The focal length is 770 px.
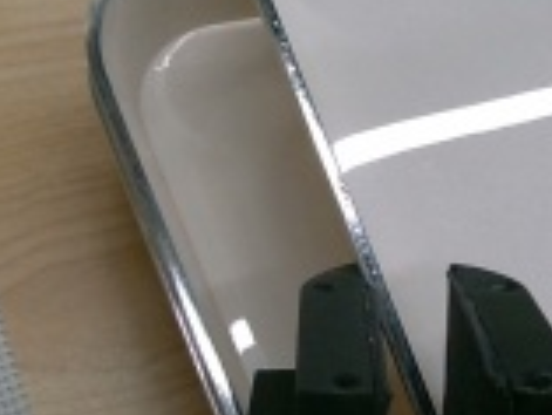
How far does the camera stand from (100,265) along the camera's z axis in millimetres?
138

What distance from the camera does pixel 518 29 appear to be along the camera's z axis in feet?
0.52

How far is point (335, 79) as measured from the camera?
0.451 feet

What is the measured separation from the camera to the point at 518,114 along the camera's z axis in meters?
0.14

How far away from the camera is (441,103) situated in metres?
0.14

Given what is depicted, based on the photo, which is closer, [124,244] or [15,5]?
[124,244]

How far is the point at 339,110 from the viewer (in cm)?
13.3

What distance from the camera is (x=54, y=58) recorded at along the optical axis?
16.0cm

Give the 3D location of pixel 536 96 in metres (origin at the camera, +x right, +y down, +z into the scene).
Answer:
(0.051, -0.022, 0.148)

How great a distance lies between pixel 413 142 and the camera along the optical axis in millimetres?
134

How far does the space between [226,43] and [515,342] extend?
93 millimetres

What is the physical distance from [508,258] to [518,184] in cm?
1.7

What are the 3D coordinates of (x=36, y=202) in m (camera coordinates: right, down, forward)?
(-0.043, -0.001, 0.142)

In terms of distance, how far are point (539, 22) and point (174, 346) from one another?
10.0 cm

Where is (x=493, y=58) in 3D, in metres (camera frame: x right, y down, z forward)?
(0.043, -0.029, 0.151)

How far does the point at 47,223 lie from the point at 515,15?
10.2 centimetres

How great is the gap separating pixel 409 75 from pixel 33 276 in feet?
0.25

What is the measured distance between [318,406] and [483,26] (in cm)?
10.5

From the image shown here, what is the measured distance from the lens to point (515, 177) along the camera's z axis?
0.442 feet
